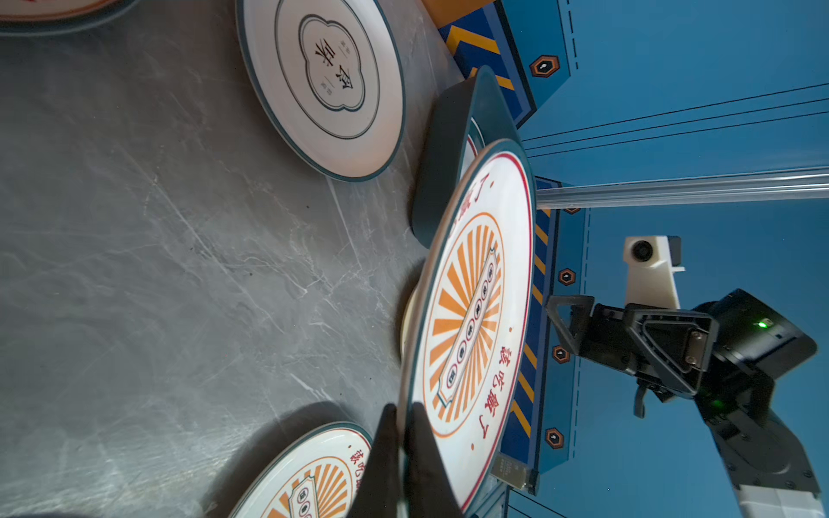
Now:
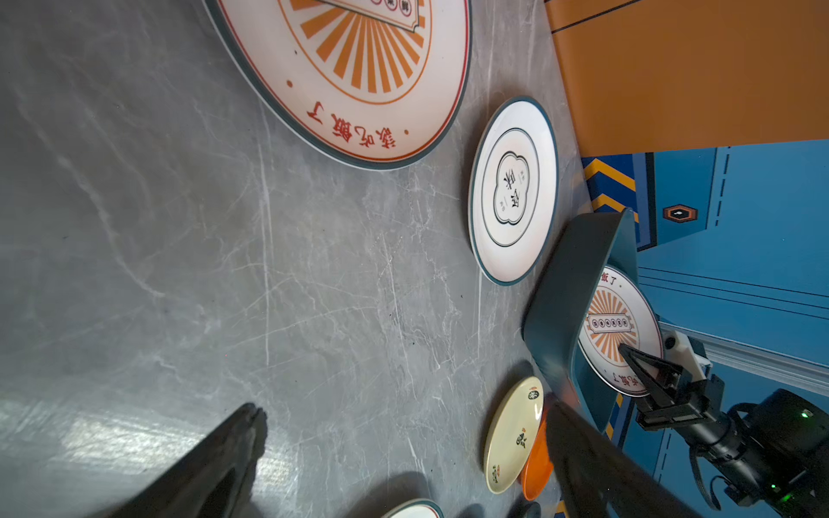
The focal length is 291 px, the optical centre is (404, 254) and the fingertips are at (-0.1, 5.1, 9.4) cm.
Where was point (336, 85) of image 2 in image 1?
out of view
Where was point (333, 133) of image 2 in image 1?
out of view
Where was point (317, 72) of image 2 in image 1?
out of view
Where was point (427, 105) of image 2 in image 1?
out of view
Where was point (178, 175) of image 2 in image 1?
out of view
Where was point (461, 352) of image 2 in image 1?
[334, 269]
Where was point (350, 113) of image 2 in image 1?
out of view
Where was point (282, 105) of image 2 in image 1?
out of view
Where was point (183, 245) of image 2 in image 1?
out of view
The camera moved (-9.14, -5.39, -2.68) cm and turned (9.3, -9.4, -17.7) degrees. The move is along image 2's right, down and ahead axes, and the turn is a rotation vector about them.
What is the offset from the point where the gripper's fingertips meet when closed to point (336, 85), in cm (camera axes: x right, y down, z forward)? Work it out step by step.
In image 1: out of view, so can't triangulate
Depth ≈ 17.3 cm
Right of the camera ≈ -4.0 cm
Down from the camera ≈ -9.4 cm
From the fingertips = (right, down, depth) - fingertips = (-4.0, -9.4, 17.3) - (-0.1, 5.1, 9.4) = (-3.9, -14.5, 7.9) cm
Between the fingers? no
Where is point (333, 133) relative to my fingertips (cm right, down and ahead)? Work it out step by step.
In image 1: out of view, so can't triangulate
Depth ≈ 16.8 cm
Right of the camera ≈ -4.1 cm
Down from the camera ≈ -6.5 cm
From the fingertips = (right, down, depth) - fingertips = (-4.1, -6.5, 16.8) - (-0.1, 5.1, 9.4) = (-4.0, -11.6, 7.4) cm
Between the fingers? no
